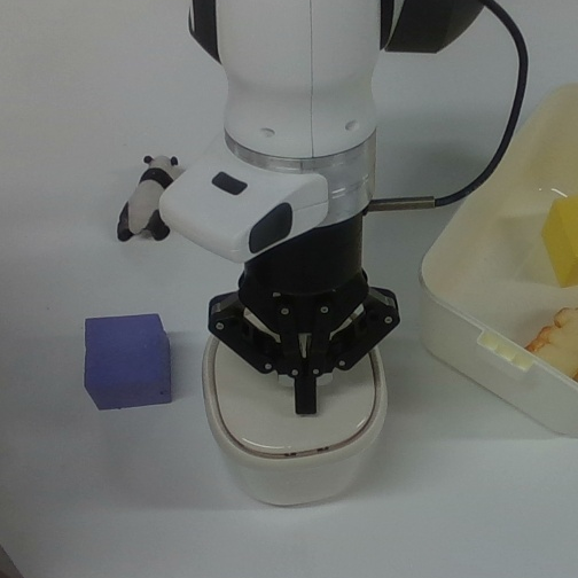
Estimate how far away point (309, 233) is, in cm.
59.8
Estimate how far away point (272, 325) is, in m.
0.668
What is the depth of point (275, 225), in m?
0.556
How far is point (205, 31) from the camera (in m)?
0.577
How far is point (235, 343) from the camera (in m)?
0.674
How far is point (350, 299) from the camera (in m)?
0.659
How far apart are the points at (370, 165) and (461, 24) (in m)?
0.113
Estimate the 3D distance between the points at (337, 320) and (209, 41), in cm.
19.6
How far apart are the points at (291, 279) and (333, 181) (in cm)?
7.5
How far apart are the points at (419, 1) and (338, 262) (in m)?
0.159
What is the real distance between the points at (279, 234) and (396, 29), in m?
0.152
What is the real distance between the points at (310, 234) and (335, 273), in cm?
3.3
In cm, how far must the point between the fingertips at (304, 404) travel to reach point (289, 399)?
1.8
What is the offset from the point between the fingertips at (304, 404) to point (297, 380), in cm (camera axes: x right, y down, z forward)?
-0.3, -1.9, -3.1
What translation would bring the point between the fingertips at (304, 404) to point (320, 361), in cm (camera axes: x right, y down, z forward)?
1.3, -3.2, -4.2
